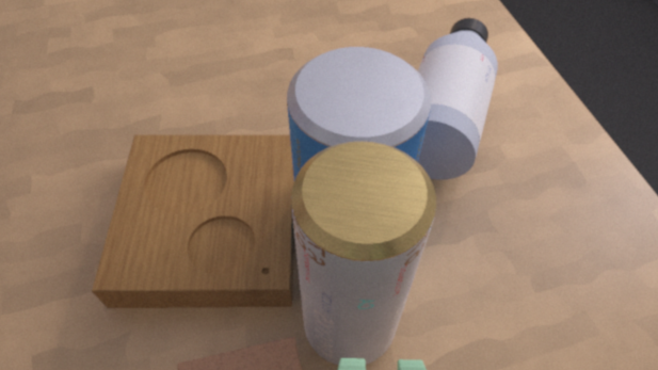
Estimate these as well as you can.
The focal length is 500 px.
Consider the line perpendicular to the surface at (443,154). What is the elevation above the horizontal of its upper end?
roughly 0 deg
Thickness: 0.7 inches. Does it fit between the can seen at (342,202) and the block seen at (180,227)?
no
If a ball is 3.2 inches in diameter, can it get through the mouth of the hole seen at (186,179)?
no
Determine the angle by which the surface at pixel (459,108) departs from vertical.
roughly 73 deg
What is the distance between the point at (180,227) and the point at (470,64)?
roughly 8.5 inches
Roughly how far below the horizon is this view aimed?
roughly 53 deg
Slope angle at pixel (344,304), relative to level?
roughly 90 deg
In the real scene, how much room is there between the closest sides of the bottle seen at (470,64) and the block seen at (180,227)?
roughly 2.6 inches
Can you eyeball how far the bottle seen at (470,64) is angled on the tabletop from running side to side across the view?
roughly 70 deg
